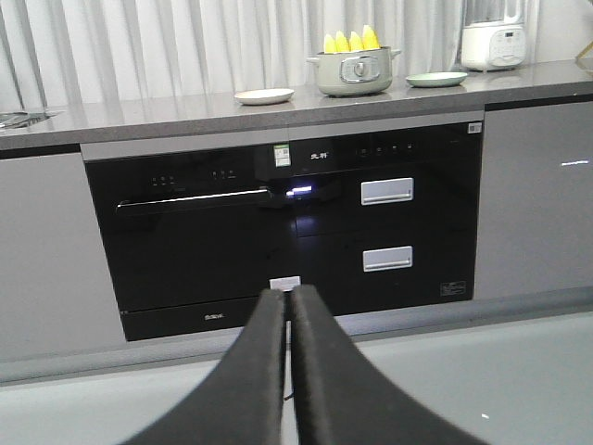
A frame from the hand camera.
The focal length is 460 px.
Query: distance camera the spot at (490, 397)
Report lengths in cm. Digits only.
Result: 132.5
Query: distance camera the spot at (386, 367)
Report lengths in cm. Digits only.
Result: 147.8
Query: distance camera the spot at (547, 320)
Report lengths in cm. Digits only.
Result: 163.6
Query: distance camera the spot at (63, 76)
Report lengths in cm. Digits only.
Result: 185.1
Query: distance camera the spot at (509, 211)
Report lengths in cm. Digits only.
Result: 149.4
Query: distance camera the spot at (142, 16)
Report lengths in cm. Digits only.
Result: 176.7
